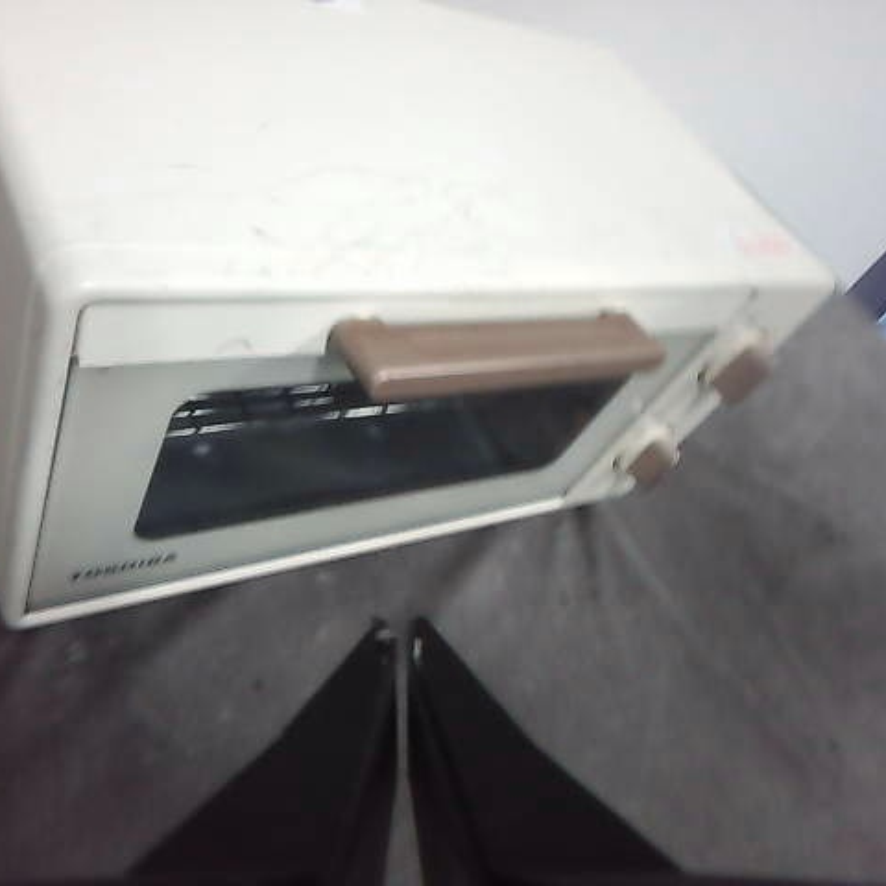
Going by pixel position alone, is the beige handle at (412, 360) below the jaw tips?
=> No.
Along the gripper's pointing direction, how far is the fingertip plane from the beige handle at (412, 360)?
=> 0.132 metres forward.
